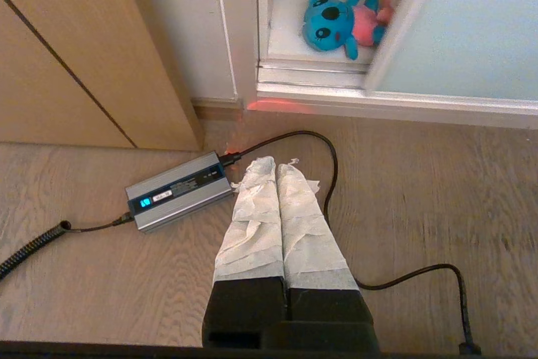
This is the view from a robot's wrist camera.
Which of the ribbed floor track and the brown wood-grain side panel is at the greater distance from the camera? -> The ribbed floor track.
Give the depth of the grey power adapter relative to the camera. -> Around 72 centimeters.
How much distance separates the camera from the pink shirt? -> Close to 73 centimeters.
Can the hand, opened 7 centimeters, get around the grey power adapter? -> no
